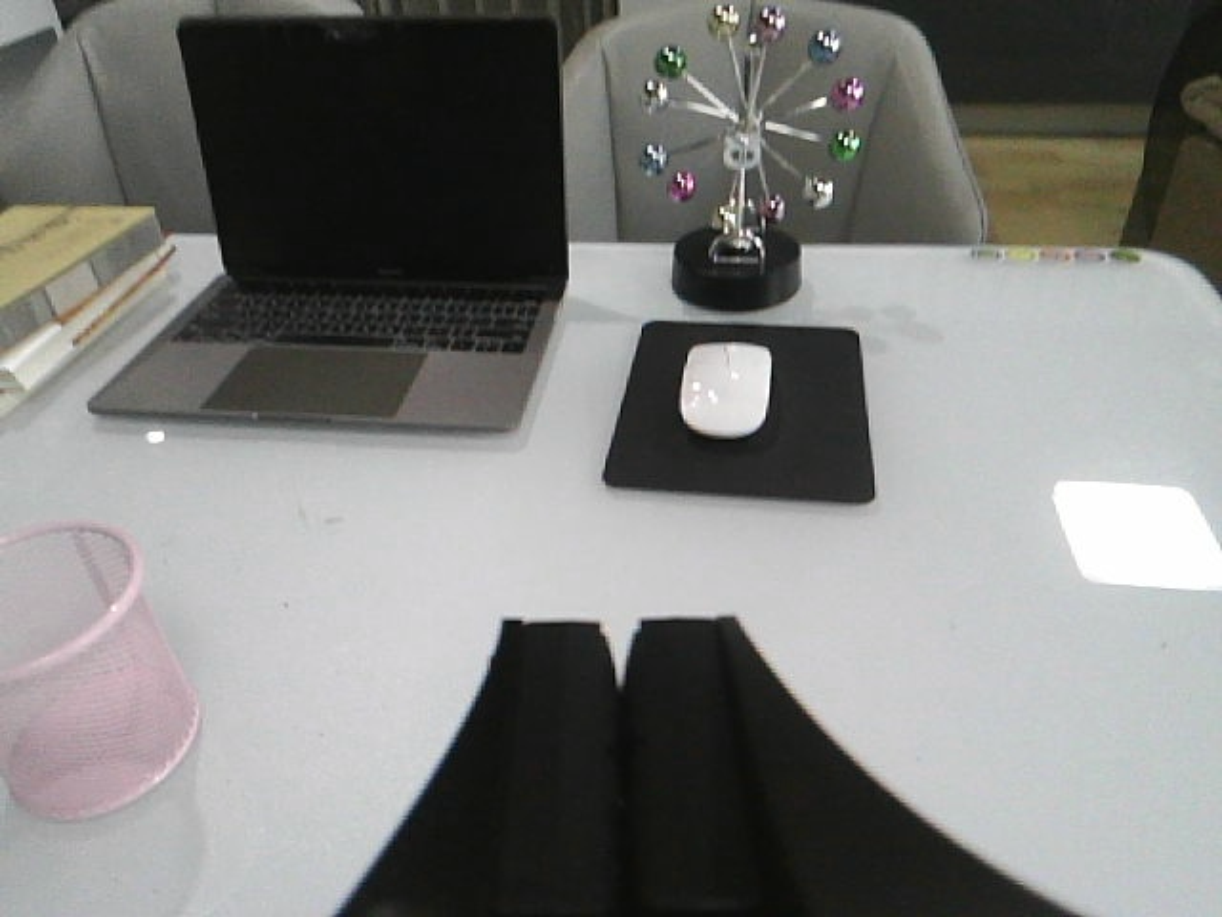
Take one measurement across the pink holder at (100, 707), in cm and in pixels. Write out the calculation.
Actual size ≈ 12.3 cm
Opposite edges: (100, 526), (100, 812)
Size in pixels = 812 - 526 = 286 px
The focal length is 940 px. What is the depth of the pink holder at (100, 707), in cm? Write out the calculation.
Distance from the camera = focal length × actual size / size in pixels = 940 × 12.3 / 286 = 40.4 cm
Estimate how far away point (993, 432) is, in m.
0.603
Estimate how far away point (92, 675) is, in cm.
37.3
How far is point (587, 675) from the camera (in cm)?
9.3
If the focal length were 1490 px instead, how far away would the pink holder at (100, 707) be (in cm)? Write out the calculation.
Distance from the camera = focal length × actual size / size in pixels = 1490 × 12.3 / 286 = 64.1 cm
